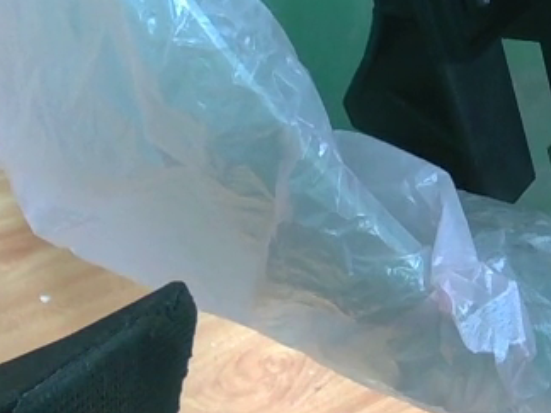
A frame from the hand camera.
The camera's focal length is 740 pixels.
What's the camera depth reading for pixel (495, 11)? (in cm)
15.9
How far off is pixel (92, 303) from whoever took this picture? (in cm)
35.2
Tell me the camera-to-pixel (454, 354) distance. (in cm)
12.1
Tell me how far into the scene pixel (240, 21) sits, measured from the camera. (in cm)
11.7
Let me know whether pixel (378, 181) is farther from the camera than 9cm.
Yes
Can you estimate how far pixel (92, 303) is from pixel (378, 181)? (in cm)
24.7
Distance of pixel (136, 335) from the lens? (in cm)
12.7
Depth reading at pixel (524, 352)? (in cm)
12.0
